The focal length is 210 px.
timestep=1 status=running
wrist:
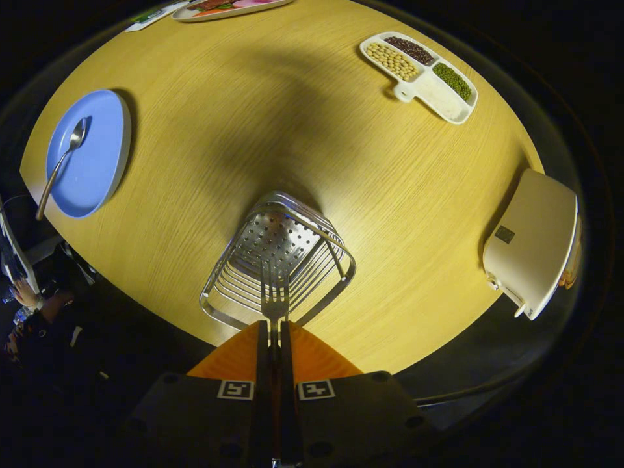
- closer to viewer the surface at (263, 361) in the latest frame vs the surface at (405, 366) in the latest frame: surface at (263, 361) in the latest frame
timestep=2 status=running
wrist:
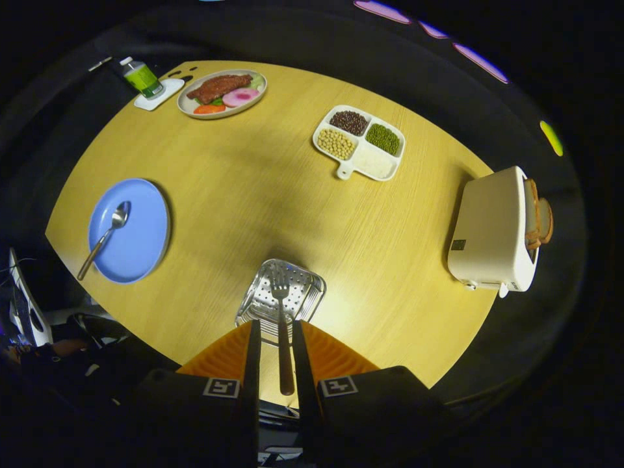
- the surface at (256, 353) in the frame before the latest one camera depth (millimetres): 90
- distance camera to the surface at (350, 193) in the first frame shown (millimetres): 200
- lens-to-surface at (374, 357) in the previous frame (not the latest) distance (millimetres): 299
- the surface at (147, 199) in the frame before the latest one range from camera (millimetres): 189
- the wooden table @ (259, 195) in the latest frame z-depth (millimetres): 318
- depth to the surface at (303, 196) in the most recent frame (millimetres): 321
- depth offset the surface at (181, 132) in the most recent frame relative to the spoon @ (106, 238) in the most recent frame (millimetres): 66
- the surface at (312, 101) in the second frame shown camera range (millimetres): 369
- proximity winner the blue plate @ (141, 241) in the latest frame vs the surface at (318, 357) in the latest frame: surface at (318, 357) in the latest frame
